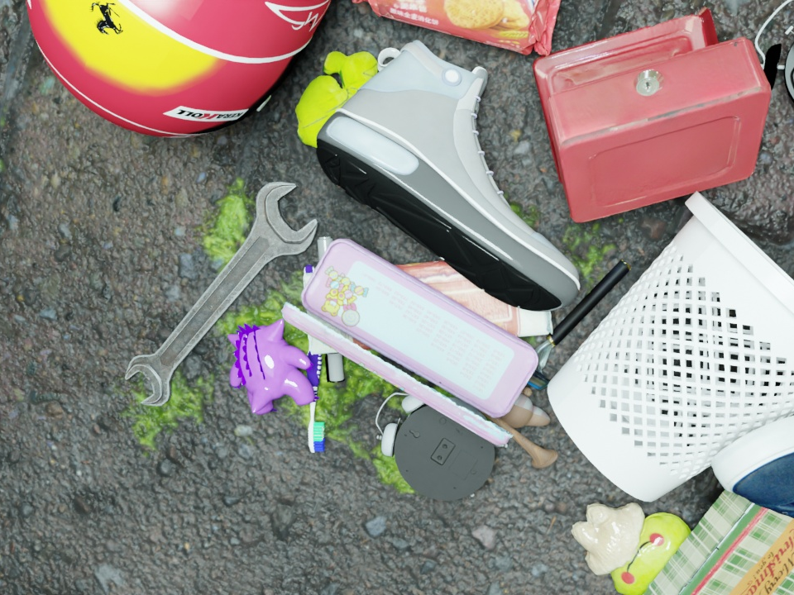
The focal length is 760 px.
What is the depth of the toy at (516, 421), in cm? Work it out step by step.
Edge pixels: (512, 406), (557, 456)
Real size across the view: about 6.3 cm
Size in the image = sqrt((557 - 512)^2 + (456 - 406)^2) = 67 px
Depth = focal length * real size / size in the image = 760 * 6.3 / 67 = 71.5 cm
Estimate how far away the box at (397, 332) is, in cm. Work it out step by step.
Edge pixels: (309, 274), (519, 398)
Real size across the view: about 20.4 cm
Size in the image = sqrt((519 - 309)^2 + (398 - 274)^2) = 244 px
Depth = focal length * real size / size in the image = 760 * 20.4 / 244 = 63.5 cm
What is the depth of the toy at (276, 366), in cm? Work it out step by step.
Edge pixels: (268, 325), (268, 412)
Real size across the view: about 8.3 cm
Size in the image = 412 - 325 = 87 px
Depth = focal length * real size / size in the image = 760 * 8.3 / 87 = 72.5 cm
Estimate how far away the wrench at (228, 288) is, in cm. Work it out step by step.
Edge pixels: (295, 187), (147, 381)
Real size across the view: about 24.0 cm
Size in the image = sqrt((295 - 147)^2 + (381 - 187)^2) = 244 px
Depth = focal length * real size / size in the image = 760 * 24.0 / 244 = 74.8 cm
